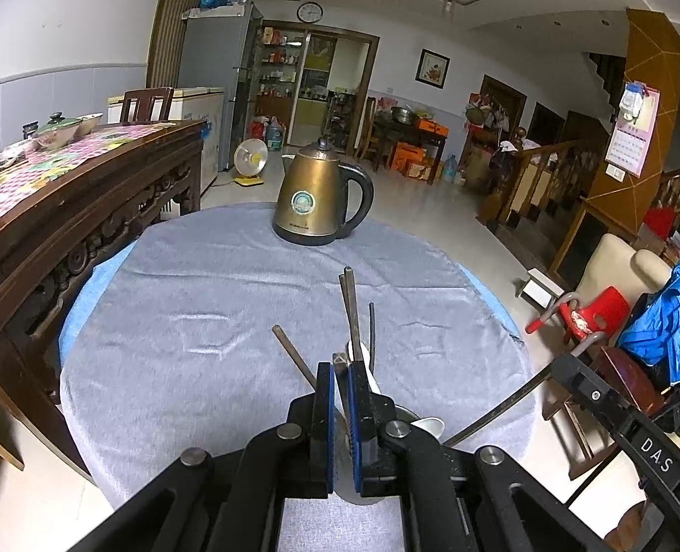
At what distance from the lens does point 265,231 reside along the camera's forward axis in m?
0.71

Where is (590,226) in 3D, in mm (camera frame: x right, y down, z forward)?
(1899, -409, 1726)

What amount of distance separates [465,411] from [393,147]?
4484 millimetres

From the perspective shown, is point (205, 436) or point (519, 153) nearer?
point (205, 436)

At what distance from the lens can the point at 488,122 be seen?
4357mm

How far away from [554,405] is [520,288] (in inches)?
47.99

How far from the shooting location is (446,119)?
4.33 metres

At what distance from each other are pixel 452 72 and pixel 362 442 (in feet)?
17.58

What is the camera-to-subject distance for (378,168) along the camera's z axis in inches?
166.41

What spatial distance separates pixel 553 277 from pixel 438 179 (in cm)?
295.9

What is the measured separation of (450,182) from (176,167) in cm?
458.9

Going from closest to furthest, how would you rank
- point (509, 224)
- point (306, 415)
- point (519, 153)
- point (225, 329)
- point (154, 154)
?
point (306, 415) → point (225, 329) → point (154, 154) → point (519, 153) → point (509, 224)

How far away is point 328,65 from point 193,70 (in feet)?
8.52

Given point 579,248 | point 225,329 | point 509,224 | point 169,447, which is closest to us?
point 169,447

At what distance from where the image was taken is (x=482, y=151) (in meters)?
4.33

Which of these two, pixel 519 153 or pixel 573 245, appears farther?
pixel 519 153

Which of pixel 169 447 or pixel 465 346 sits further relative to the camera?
pixel 465 346

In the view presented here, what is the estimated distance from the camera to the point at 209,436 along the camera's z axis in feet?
0.96

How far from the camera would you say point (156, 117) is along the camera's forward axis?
1.14 m

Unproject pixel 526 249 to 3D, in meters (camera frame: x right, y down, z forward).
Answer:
(1.802, -0.276, 2.562)

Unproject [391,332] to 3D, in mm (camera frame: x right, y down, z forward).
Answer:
(87, 94, 504)

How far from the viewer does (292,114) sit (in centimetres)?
428.6

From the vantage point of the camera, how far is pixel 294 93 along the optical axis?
13.476 feet
